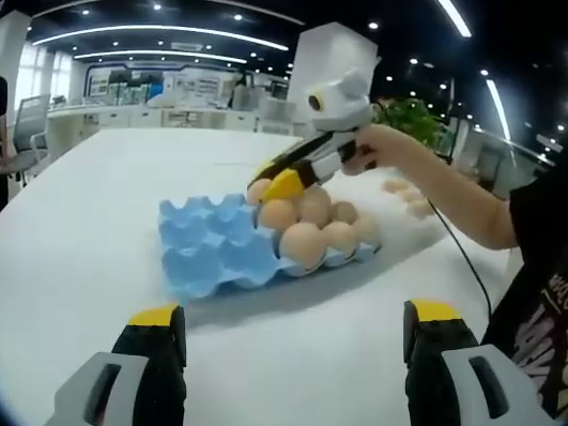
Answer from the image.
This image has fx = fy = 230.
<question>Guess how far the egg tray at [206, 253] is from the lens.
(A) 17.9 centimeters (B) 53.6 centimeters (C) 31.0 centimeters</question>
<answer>A</answer>
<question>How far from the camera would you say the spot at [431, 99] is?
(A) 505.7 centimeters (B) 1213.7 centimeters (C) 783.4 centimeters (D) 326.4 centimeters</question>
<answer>D</answer>
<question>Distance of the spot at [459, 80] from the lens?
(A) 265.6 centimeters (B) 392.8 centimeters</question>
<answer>A</answer>
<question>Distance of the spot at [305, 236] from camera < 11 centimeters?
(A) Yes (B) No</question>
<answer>B</answer>
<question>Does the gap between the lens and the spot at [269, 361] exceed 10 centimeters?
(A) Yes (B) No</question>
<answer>A</answer>
